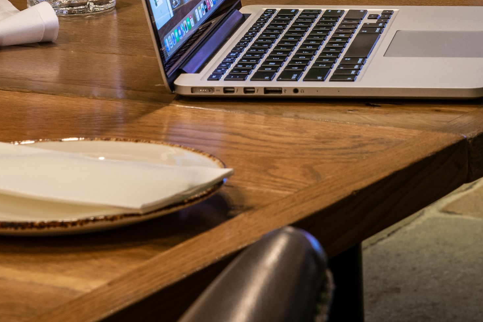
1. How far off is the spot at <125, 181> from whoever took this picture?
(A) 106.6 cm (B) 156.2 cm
(A) 106.6 cm
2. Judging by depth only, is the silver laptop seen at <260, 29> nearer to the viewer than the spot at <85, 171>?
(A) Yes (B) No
(B) No
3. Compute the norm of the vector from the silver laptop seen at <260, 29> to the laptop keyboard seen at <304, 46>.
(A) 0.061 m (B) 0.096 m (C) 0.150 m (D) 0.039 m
(A) 0.061 m
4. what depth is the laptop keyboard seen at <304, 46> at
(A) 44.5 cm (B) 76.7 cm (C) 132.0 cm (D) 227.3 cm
(C) 132.0 cm
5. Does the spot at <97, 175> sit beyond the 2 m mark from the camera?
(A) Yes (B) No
(B) No
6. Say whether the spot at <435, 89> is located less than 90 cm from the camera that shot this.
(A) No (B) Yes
(A) No
